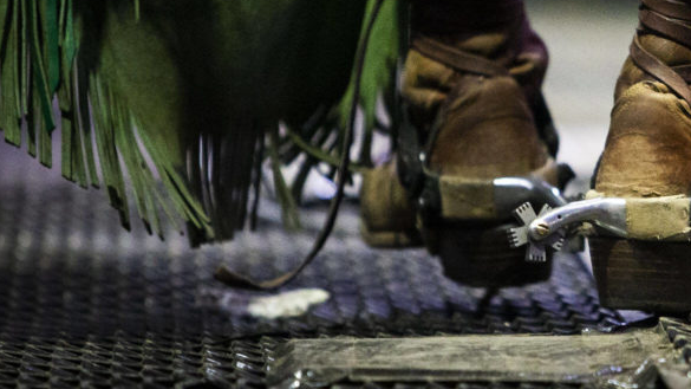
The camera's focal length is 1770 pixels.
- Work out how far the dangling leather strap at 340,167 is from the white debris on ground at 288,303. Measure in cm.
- 8.9 cm
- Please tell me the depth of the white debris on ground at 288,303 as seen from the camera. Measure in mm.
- 1086 mm
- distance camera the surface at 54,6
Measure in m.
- 0.978 m
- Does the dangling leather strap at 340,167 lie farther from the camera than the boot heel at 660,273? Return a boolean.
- True
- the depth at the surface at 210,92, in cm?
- 109.7 cm
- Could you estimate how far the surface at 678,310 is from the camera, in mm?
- 945 mm
